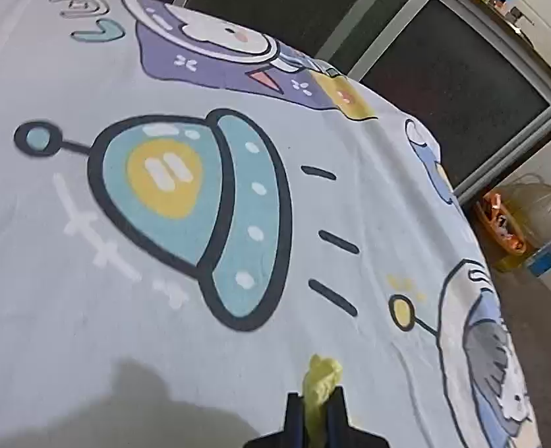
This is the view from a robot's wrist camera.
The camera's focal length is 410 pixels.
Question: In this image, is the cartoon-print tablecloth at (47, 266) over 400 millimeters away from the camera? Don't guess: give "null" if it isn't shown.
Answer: No.

